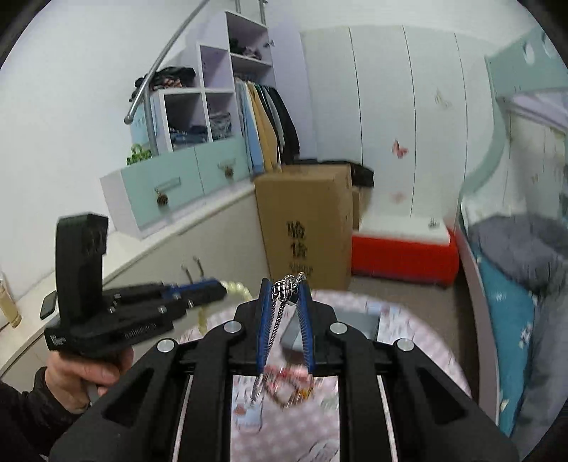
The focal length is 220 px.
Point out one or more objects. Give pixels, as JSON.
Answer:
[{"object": "silver chain necklace", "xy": [285, 288]}]

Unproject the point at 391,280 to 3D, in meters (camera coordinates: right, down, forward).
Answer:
(0.778, 0.353, 1.413)

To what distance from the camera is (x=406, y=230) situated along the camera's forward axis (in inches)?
49.82

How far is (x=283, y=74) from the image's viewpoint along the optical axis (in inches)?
50.97

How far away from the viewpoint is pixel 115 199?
0.755 m

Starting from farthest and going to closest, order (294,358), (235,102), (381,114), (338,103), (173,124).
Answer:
(338,103)
(381,114)
(235,102)
(173,124)
(294,358)

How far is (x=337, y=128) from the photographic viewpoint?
1.417 m

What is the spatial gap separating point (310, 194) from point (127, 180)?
2.522 feet

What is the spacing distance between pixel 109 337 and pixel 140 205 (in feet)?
2.521

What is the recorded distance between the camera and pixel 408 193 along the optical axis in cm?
137.9

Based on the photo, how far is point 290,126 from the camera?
1384 millimetres

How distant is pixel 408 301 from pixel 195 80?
1774 millimetres

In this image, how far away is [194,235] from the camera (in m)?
0.846

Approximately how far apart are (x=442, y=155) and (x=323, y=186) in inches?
38.63

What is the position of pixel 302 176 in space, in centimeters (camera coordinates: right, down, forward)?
(9.1, -26.0, 101.3)

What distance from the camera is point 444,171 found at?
117.1 centimetres

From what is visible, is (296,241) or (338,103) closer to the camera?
(296,241)

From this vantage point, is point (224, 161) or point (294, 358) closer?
point (294, 358)
